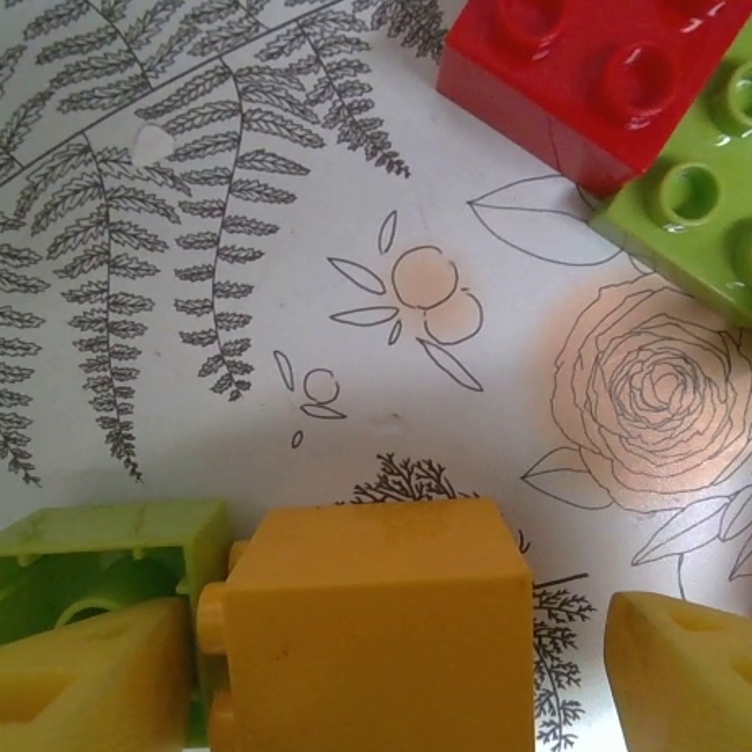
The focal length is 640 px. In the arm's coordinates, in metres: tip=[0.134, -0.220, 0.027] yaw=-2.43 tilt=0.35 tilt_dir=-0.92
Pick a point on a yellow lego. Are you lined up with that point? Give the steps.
Yellow lego: pixel (371, 625)
Where the gripper would land: (401, 623)
Error right in the picture: about -0.004 m
Error up in the picture: about 0.009 m
Picture right, in the arm's axes = (cos(yaw), sin(yaw)) = (cos(-2.43), sin(-2.43)) = (-0.757, -0.653)
Picture up, in the arm's axes = (-sin(yaw), cos(yaw)) = (0.653, -0.757)
Move = error right * picture right + error up * picture up = -0.004 * (-0.757, -0.653) + 0.009 * (0.653, -0.757) = (0.009, -0.004) m
New position = tip + move = (0.134, -0.220) + (0.009, -0.004) = (0.143, -0.224) m
Length of the move = sqrt(0.009^2 + (-0.004)^2) = 0.010 m
Lined up (within 0.02 m)? 0.010 < 0.02, so yes
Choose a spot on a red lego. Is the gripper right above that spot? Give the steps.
Red lego: pixel (588, 80)
Where the gripper would land: (401, 623)
Error right in the picture: about 0.025 m
Error up in the picture: about 0.075 m
Picture right, in the arm's axes = (cos(yaw), sin(yaw)) = (cos(-2.43), sin(-2.43)) = (-0.757, -0.653)
Picture up, in the arm's axes = (-sin(yaw), cos(yaw)) = (0.653, -0.757)
Move = error right * picture right + error up * picture up = 0.025 * (-0.757, -0.653) + 0.075 * (0.653, -0.757) = (0.030, -0.073) m
New position = tip + move = (0.134, -0.220) + (0.030, -0.073) = (0.164, -0.293) m
Length of the move = sqrt(0.030^2 + (-0.073)^2) = 0.079 m
Lined up (within 0.02 m)? 0.079 >= 0.02, so no
